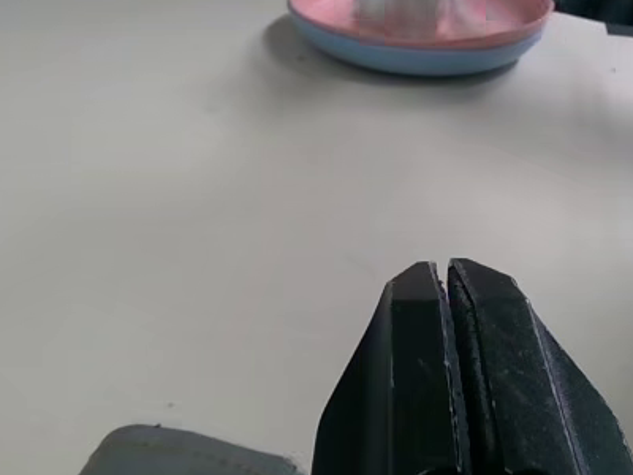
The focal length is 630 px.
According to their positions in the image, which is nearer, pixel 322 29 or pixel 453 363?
pixel 453 363

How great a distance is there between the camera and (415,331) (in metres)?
0.072

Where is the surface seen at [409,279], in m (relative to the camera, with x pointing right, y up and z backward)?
(0.013, -0.006, -0.085)

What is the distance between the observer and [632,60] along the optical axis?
0.447 meters

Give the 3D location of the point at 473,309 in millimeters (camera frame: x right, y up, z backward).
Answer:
(19, -9, -75)

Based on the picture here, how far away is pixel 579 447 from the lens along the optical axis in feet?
0.196

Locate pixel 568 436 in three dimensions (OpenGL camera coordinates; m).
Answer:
(0.025, -0.020, -0.060)

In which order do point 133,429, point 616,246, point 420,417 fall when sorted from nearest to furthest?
point 420,417
point 133,429
point 616,246

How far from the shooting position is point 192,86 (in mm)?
384

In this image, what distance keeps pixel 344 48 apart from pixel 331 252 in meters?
0.190

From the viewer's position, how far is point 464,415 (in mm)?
65

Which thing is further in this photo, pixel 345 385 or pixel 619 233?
pixel 619 233

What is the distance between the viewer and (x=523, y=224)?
0.904 ft

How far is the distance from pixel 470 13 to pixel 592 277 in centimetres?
27.5

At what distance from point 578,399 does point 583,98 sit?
14.53 inches

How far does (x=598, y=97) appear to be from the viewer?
0.388m

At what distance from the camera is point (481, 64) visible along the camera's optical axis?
1.309 ft

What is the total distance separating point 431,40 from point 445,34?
0.122ft

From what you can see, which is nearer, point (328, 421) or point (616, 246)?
point (328, 421)

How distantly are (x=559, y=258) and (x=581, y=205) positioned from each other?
0.157 feet

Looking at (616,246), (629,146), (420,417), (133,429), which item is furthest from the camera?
(629,146)

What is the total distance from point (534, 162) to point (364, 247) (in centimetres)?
12.2

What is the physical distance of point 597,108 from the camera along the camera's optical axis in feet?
1.228
